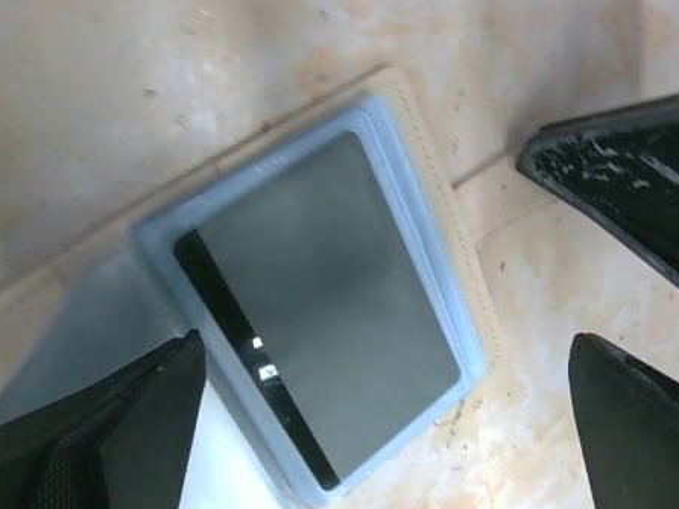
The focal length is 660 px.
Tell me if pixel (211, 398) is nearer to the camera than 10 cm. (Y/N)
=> N
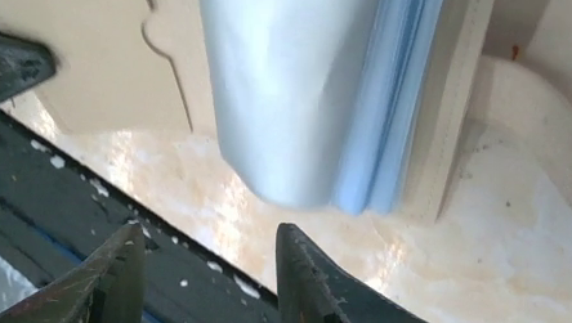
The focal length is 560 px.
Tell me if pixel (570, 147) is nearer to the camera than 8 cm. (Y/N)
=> N
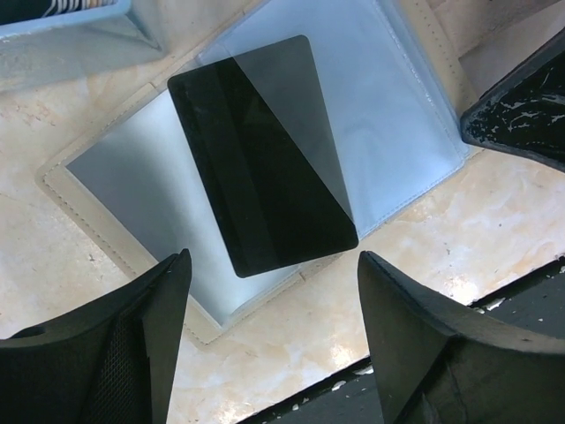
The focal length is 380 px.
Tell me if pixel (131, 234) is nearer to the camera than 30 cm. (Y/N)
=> Y
